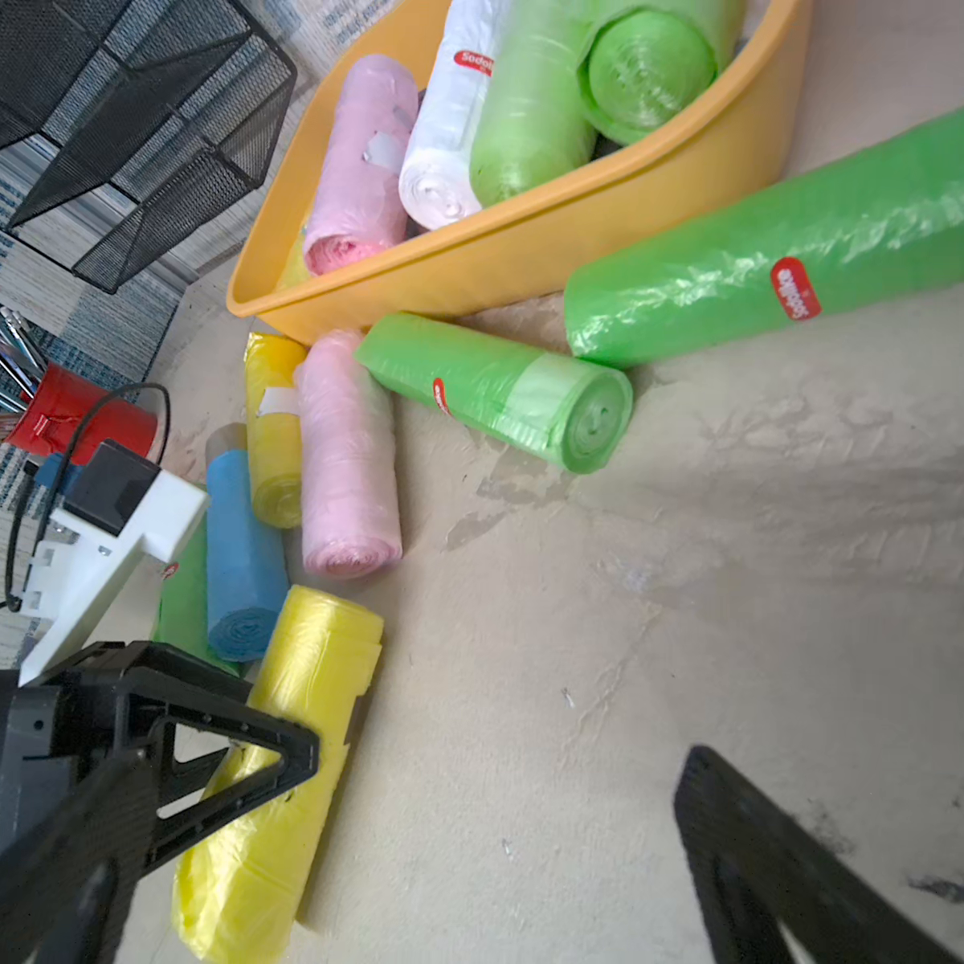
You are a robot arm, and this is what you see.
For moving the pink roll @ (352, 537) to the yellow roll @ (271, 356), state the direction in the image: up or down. Up
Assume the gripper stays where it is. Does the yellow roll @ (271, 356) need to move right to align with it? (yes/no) Yes
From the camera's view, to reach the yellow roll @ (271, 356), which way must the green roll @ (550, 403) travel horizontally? Left
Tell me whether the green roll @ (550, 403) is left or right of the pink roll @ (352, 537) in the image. Right
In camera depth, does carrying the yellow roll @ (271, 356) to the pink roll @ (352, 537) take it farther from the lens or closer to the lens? Closer
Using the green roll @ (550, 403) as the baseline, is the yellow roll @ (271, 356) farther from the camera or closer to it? Farther
